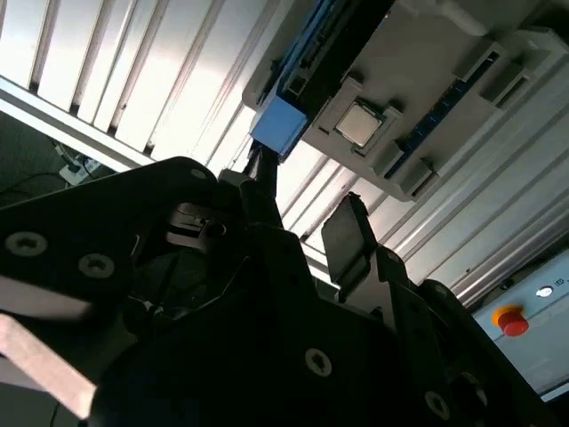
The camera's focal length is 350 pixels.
- Checking: how far is pixel (33, 350) from my camera right now in mm?
= 60
- Depth of pixel (247, 131) minus depth of pixel (208, 357) in mm?
= 295
- Would you say pixel (395, 34) is behind pixel (312, 229), depth-wise, from the camera's view? True or false?
= False
- In terms of distance to the camera, which is greater: pixel (324, 208) or pixel (239, 268)?
= pixel (324, 208)
